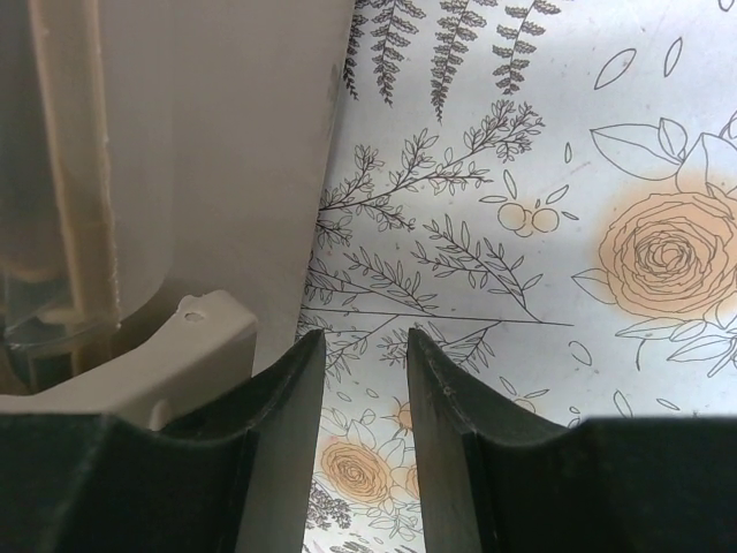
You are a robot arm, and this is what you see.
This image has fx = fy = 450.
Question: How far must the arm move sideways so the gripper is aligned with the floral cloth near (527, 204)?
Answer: I'd say 5.3 centimeters to the right.

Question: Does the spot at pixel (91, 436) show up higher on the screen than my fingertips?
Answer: No.

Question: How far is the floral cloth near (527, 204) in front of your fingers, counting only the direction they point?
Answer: Roughly 3.2 centimeters ahead of the tips.

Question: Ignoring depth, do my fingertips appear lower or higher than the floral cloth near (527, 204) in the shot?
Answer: In the shot, the fingertips appear lower than the floral cloth near (527, 204).

